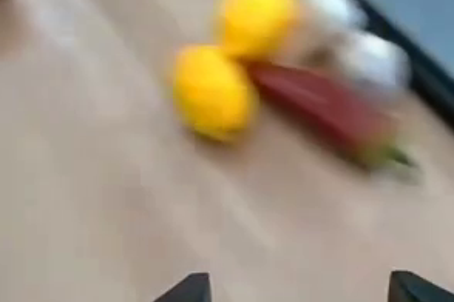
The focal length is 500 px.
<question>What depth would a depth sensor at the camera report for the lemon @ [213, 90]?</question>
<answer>Approximately 32.2 cm</answer>
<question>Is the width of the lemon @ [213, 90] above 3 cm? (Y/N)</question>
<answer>Y</answer>
